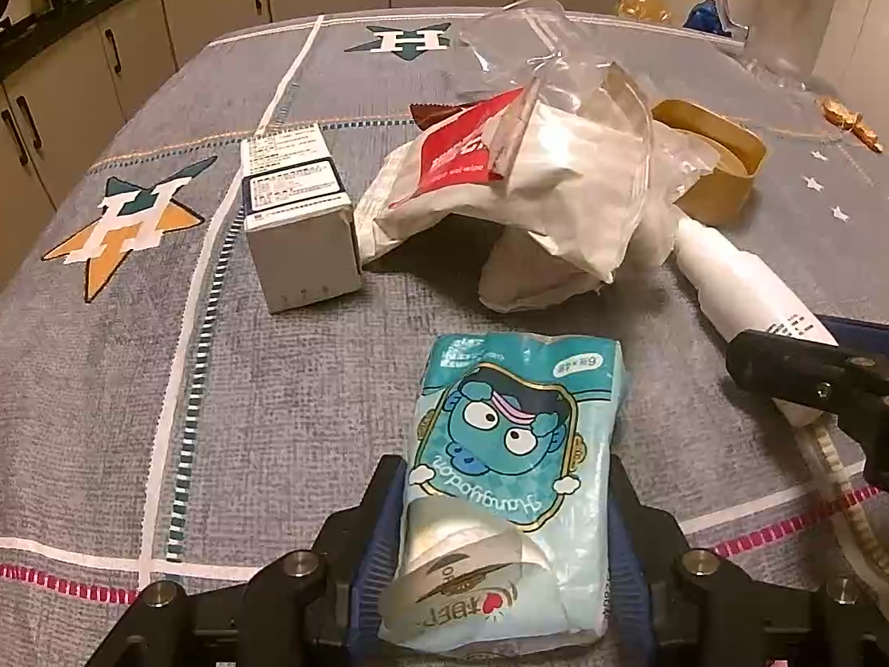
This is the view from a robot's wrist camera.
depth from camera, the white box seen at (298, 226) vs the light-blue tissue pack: farther
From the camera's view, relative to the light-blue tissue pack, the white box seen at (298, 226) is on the left.
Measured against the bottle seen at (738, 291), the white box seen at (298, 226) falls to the left in the image.
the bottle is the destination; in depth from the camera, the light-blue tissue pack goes farther
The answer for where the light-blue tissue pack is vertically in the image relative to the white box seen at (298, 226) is down.
